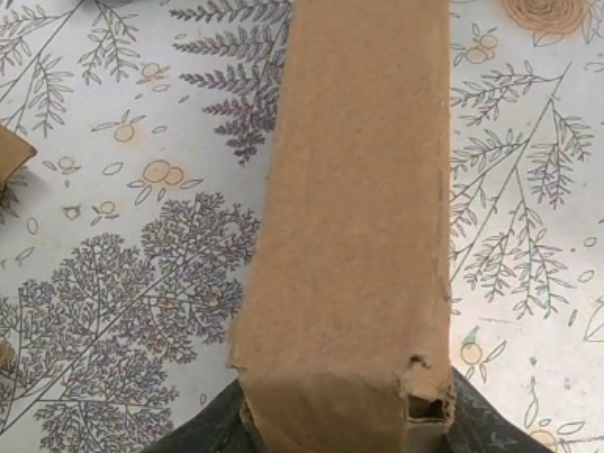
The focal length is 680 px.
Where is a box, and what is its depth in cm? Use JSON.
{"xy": [338, 328], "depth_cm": 9.8}
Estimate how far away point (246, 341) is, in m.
0.099
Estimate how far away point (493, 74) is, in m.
0.299
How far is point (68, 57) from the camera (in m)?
0.294
